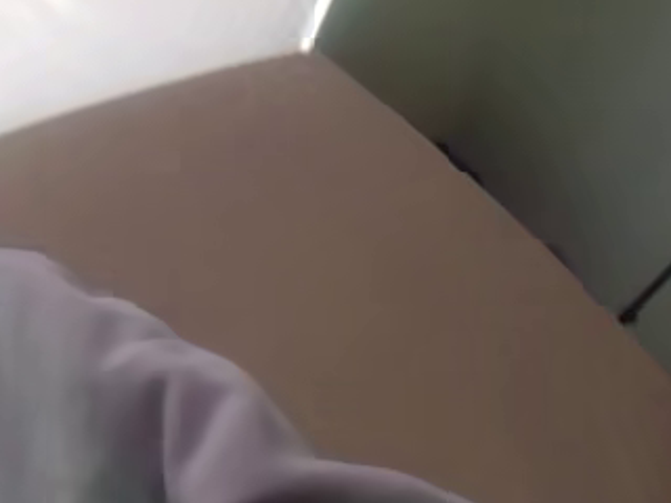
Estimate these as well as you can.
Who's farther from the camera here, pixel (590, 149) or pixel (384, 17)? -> pixel (590, 149)
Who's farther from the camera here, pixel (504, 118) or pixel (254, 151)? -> pixel (504, 118)
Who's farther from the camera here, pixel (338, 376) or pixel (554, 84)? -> pixel (554, 84)
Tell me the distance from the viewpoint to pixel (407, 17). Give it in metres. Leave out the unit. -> 1.58
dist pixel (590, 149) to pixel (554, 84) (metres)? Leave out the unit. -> 0.20
